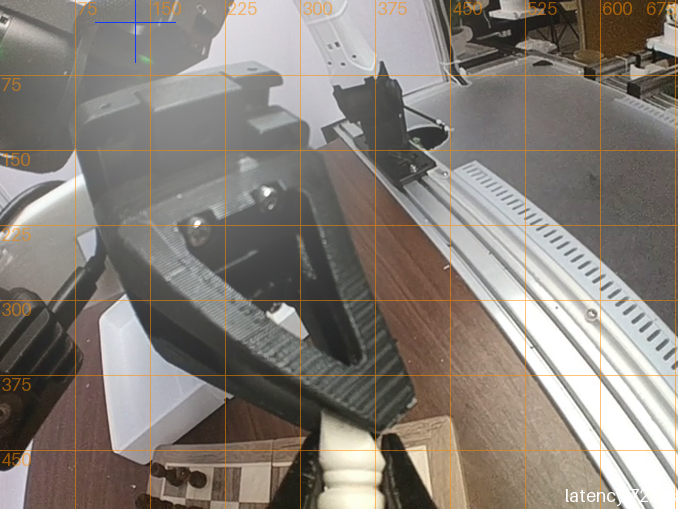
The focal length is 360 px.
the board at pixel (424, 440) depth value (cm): 22.8
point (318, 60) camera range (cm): 62.7
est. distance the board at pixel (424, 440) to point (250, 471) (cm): 14.1
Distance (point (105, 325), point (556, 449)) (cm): 57.8
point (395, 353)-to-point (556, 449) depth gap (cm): 12.1
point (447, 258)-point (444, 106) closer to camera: point (447, 258)
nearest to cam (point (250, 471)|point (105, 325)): point (250, 471)
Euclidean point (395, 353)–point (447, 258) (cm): 30.1
